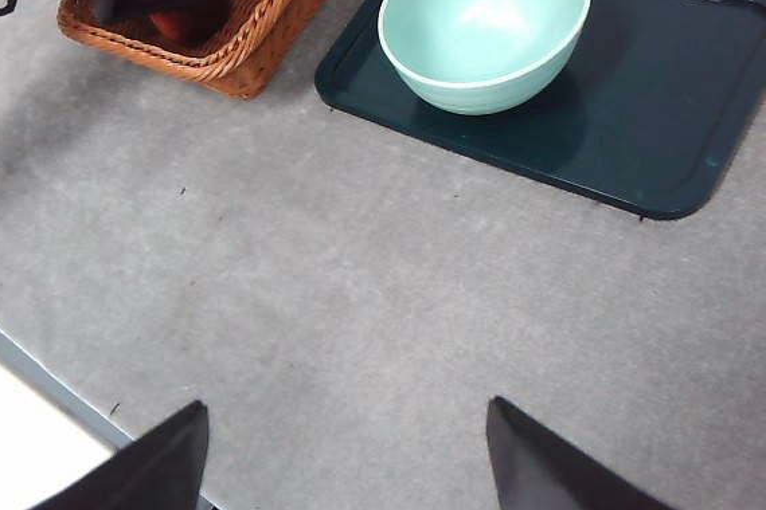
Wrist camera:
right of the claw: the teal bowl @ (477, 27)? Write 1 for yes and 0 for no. 1
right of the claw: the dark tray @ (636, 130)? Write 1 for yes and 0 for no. 1
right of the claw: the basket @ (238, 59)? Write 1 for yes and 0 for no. 0
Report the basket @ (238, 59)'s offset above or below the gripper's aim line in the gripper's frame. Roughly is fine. 6 cm up
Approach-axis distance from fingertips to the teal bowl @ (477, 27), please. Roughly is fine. ~34 cm
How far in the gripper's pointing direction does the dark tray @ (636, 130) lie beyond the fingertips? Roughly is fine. ~25 cm
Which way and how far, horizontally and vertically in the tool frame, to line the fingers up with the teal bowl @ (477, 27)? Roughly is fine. 9 cm to the right, 8 cm up
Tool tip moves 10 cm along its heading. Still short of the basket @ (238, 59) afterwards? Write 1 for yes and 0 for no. 1
